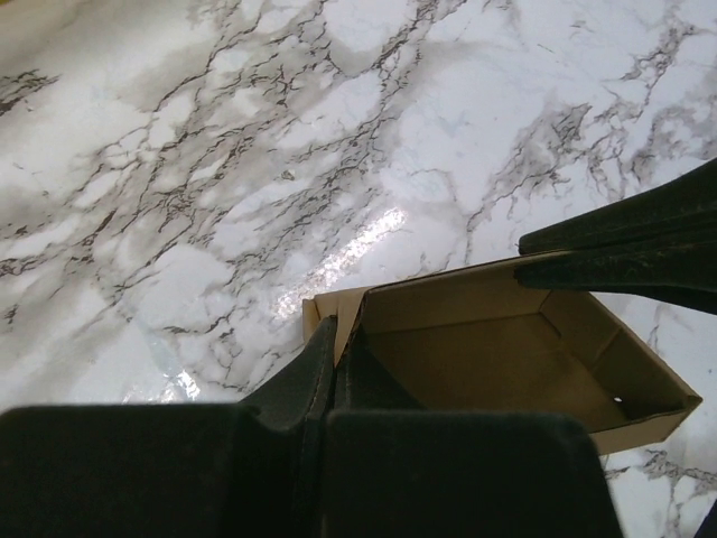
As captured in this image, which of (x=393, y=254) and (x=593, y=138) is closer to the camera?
(x=393, y=254)

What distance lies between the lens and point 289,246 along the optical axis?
212mm

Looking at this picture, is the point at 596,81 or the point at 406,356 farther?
the point at 596,81

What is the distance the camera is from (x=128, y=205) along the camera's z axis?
0.654ft

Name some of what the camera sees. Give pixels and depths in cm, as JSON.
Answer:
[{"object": "paper box", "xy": [504, 358], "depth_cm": 18.8}]

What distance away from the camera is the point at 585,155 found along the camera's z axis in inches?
10.79

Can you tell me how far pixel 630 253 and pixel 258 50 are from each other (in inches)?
8.65

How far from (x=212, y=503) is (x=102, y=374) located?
178mm

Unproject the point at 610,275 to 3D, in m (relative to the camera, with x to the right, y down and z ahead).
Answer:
(0.053, 0.000, 0.092)

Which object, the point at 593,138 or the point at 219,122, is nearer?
the point at 219,122

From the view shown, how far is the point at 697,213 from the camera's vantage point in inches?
3.07

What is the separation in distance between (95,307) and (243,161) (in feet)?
0.311

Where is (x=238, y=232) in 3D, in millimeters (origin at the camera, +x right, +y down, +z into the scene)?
(-59, -20, 208)

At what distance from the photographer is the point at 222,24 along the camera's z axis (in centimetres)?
23.7

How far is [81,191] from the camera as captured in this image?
19.6 cm

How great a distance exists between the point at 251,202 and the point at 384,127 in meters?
0.087

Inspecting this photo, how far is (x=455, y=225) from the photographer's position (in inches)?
9.35

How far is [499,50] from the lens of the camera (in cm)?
28.0
